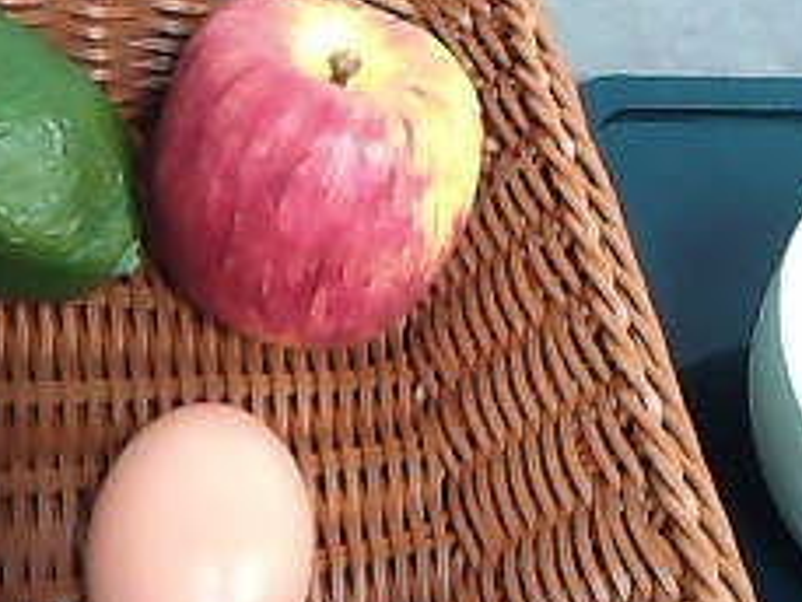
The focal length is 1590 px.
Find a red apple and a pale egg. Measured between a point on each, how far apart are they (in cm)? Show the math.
Red apple: at (320, 120), depth ≈ 31.8 cm
Pale egg: at (201, 523), depth ≈ 29.9 cm
Offset in the image plane ≈ 8.1 cm
Depth offset = 31.8 - 29.9 = 1.9 cm
Distance = √(offset in the image plane² + depth offset²) = √(8.1² + 1.9²) = 8.3 cm
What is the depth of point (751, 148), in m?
0.47
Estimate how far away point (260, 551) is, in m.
0.30
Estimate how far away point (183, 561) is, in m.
0.29
